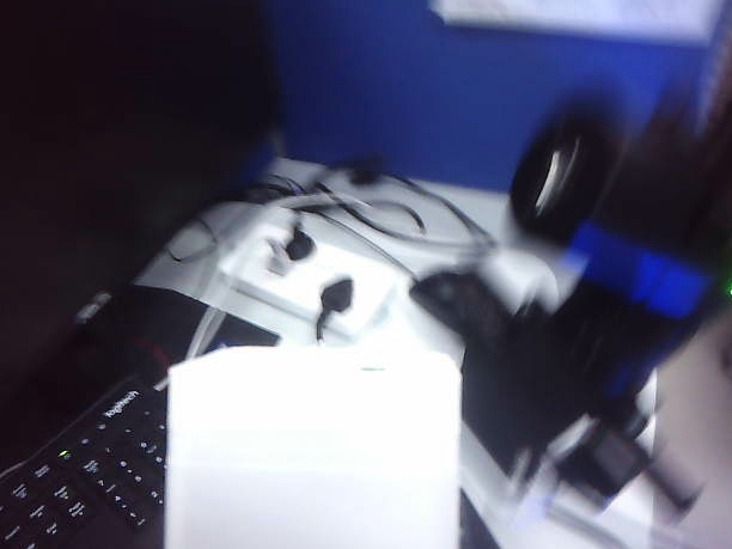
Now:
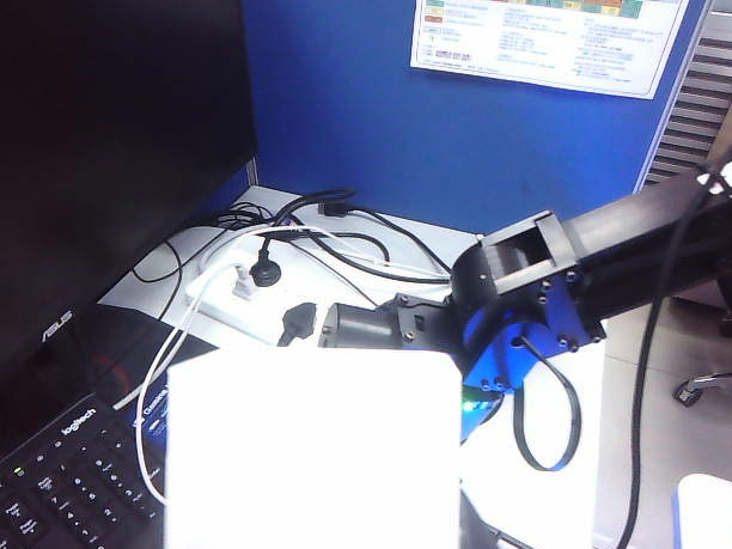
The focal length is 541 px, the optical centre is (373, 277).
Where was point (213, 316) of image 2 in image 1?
[250, 293]
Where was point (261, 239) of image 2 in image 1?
[291, 212]
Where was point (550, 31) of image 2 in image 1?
out of view
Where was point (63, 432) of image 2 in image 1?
[107, 414]
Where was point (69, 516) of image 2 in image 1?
[117, 498]
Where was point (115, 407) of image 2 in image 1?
[156, 388]
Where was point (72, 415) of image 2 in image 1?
[115, 397]
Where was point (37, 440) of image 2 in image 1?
[82, 423]
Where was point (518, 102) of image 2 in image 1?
[558, 51]
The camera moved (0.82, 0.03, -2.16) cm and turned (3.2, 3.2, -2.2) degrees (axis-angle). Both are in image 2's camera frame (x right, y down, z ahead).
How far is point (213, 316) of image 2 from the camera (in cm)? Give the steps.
In image 1: (250, 293)
Lens distortion: small
Corrected for the turn = (250, 293) rotated by (-3.2, -3.2, 2.2) degrees = (216, 318)
Disparity in x = 216 − 213 = 3 px, too small to triangulate
Depth by eye ≈ 60.0 cm
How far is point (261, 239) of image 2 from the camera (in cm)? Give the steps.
In image 1: (291, 212)
Lens distortion: small
Corrected for the turn = (291, 212) rotated by (-3.2, -3.2, 2.2) degrees = (262, 238)
Disparity in x = 262 − 261 = 1 px, too small to triangulate
Depth by eye ≈ 70.5 cm
